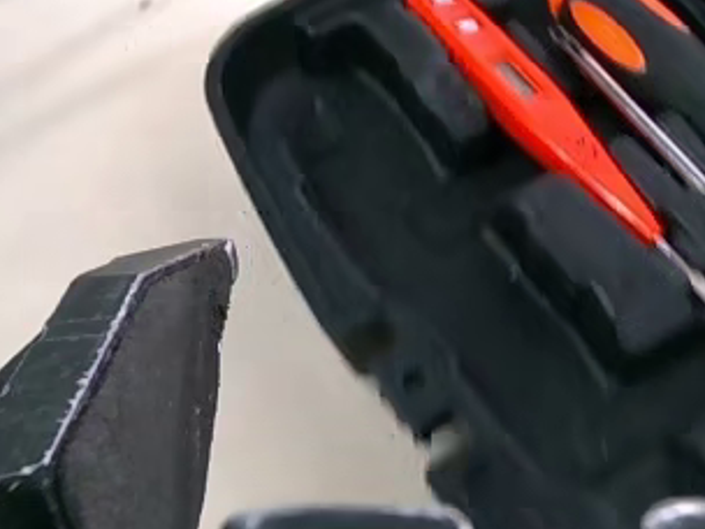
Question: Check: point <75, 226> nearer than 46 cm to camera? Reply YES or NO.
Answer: YES.

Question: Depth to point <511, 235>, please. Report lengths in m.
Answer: 0.225 m.

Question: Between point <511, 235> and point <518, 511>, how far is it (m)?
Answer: 0.073 m.

